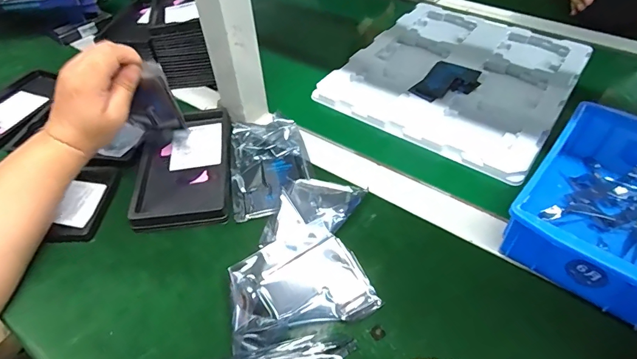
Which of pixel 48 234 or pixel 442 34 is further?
pixel 442 34

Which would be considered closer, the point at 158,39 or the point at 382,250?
the point at 382,250

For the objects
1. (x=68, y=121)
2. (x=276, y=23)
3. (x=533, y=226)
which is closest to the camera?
(x=533, y=226)

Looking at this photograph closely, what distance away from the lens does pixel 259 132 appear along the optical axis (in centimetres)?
46.4

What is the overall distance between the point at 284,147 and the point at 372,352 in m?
0.25

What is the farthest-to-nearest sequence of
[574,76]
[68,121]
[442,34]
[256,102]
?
1. [442,34]
2. [574,76]
3. [256,102]
4. [68,121]

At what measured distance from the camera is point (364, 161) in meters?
0.46

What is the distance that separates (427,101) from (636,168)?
23.0 cm

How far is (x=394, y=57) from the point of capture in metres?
0.60

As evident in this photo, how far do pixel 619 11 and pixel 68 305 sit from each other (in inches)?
34.34

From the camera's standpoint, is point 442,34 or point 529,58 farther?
point 442,34

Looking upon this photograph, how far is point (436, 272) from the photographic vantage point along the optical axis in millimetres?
359

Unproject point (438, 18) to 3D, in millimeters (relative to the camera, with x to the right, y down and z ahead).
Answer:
(206, -276, 682)

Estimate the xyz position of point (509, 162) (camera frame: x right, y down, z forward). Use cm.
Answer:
(20.9, -1.8, 43.3)

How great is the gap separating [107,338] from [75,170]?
0.16 m

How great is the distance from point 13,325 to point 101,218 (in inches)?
4.54

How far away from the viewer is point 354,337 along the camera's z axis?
0.32 meters

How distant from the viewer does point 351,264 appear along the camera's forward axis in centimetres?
33.7

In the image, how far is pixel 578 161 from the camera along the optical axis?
0.44 m

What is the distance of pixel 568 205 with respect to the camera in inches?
15.38

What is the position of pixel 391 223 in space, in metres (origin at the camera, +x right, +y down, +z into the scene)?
(0.072, 0.043, 0.390)

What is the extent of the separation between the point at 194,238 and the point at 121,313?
0.09 m

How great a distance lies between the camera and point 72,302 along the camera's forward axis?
1.121 feet
